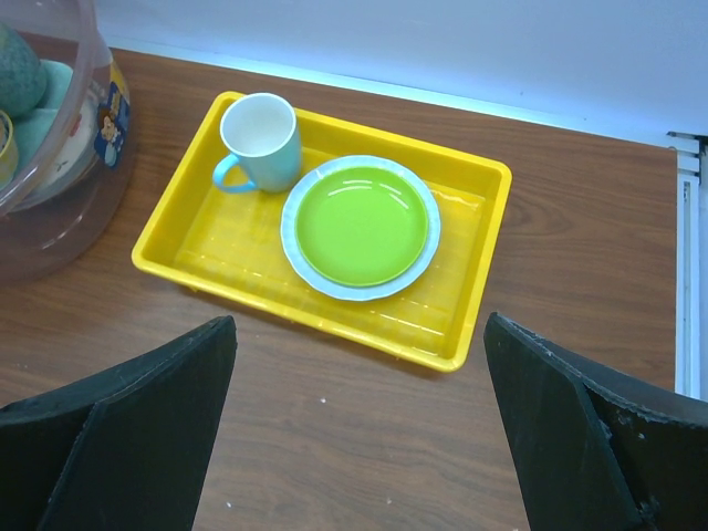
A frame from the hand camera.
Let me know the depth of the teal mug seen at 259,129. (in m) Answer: 0.484 m.
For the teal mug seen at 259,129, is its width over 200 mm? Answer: No.
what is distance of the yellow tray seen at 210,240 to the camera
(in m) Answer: 0.538 m.
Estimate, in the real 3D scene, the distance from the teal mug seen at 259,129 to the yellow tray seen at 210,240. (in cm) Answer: 15.0 cm.
